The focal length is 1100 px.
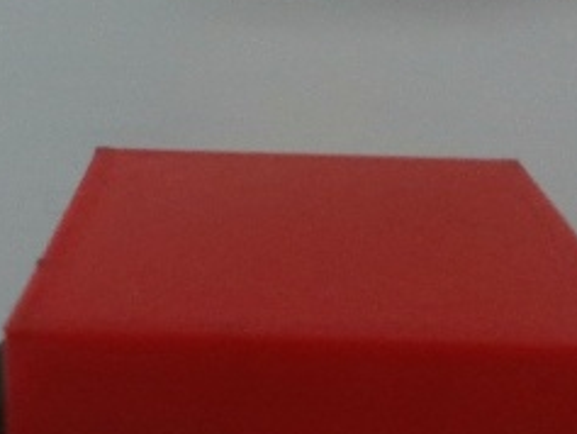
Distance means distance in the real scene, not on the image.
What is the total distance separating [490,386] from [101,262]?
36mm

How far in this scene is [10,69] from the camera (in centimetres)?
19.8

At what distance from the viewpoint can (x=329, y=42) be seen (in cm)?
19.6

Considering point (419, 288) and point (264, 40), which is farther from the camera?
point (264, 40)

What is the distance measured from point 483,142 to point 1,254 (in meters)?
0.093

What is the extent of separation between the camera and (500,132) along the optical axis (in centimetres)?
20.2

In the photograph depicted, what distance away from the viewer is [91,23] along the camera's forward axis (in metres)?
0.195

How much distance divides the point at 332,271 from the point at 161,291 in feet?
0.054

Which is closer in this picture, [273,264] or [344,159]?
[273,264]

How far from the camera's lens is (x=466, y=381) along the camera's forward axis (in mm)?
93

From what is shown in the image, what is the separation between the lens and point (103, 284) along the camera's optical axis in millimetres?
97

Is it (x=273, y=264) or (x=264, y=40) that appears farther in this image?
(x=264, y=40)

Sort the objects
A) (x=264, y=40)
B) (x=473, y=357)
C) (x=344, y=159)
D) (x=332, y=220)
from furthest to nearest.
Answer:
1. (x=264, y=40)
2. (x=344, y=159)
3. (x=332, y=220)
4. (x=473, y=357)

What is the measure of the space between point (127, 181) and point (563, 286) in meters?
0.048

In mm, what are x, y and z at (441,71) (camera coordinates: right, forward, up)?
(28, 198, 26)

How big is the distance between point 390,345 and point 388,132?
0.113 m

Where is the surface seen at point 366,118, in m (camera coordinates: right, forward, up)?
(0.014, 0.201, 0.018)

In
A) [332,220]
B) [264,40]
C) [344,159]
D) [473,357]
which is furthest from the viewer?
[264,40]

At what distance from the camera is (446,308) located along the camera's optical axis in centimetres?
9.7

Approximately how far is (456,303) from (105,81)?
0.379 ft

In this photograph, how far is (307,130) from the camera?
201mm

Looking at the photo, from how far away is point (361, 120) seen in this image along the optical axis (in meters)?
0.201

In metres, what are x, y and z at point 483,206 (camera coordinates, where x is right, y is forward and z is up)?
(0.021, 0.120, 0.001)
